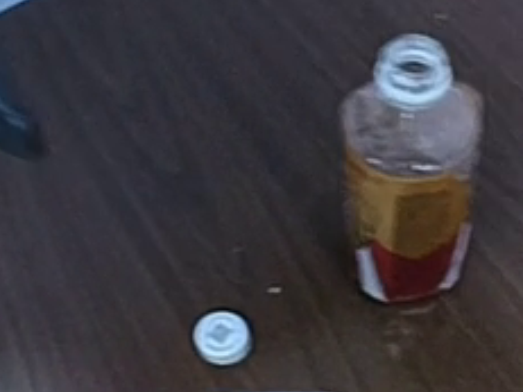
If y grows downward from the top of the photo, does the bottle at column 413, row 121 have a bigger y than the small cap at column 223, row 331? No.
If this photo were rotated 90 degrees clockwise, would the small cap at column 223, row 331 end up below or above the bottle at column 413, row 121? Above.
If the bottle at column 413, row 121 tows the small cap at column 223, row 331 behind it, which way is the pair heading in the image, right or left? Right.
